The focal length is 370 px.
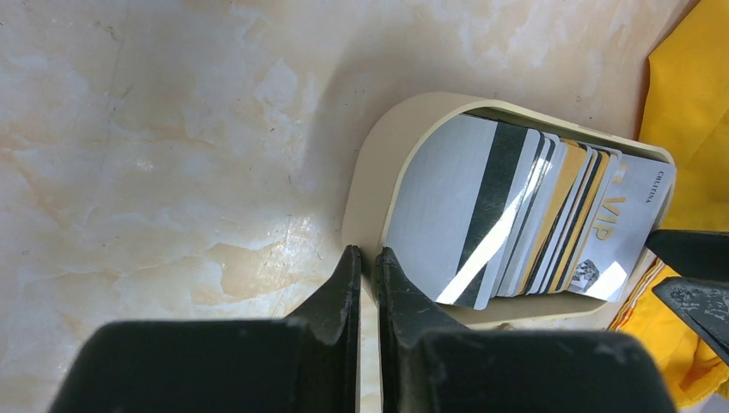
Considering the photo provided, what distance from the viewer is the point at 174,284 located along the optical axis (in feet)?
0.493

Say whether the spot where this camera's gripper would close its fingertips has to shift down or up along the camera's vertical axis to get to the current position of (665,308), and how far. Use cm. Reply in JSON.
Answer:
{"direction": "down", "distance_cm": 7.8}

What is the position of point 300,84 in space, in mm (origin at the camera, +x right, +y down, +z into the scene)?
(-27, -47, 143)

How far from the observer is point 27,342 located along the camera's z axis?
0.442ft

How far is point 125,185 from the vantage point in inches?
5.11

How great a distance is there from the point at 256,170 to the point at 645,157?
209 mm

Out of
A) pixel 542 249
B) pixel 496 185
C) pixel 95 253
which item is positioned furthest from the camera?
pixel 542 249

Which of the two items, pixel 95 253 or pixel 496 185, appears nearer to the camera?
pixel 95 253

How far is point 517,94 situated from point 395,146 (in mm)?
95

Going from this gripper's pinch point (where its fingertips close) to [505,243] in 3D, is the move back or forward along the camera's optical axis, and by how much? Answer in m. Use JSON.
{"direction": "forward", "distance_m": 0.027}

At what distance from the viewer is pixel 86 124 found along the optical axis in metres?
0.119

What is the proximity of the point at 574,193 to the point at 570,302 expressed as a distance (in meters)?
0.070

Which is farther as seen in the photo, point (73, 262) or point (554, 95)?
point (554, 95)

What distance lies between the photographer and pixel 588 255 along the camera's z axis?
21.4 centimetres

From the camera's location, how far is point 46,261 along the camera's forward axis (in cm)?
12.8

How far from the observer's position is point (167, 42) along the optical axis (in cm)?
12.0

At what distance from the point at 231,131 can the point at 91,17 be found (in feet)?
0.168

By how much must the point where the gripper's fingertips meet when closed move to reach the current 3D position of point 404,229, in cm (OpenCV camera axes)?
(1.4, -1.0, 1.1)

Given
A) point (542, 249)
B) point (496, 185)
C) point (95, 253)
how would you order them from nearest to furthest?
point (95, 253) → point (496, 185) → point (542, 249)

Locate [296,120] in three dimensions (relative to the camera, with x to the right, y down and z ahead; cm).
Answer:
(-3.0, -3.4, 14.8)

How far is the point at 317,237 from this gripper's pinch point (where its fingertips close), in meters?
0.033

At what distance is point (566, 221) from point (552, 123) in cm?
6.3

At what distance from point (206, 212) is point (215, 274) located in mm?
29

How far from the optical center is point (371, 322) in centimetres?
9.5

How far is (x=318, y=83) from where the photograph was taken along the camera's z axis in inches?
5.75

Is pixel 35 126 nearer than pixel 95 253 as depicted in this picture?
Yes

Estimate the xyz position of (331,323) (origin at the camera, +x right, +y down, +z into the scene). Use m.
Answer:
(-0.008, 0.023, 0.074)
